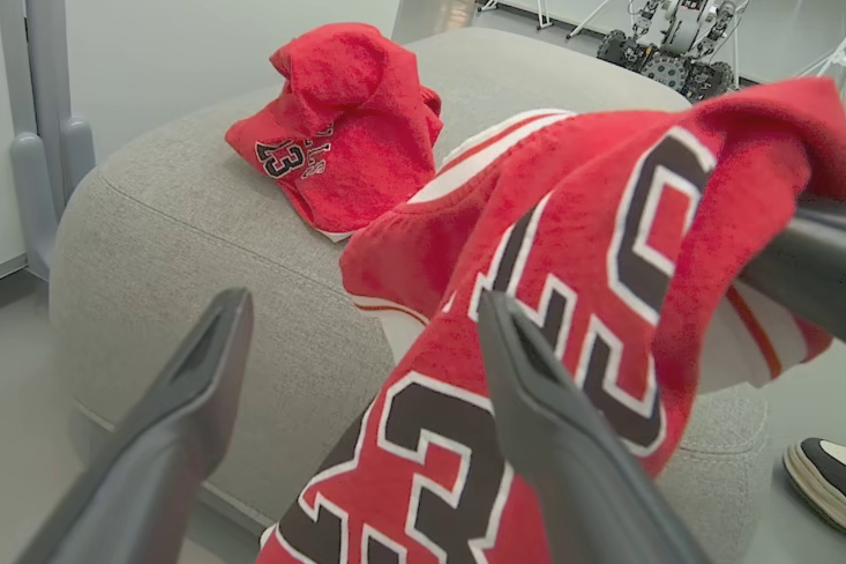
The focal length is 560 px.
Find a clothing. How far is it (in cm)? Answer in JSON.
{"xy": [339, 138], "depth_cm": 37.3}
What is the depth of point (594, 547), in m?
0.06
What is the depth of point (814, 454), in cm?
72.6
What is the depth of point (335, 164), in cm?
37.4
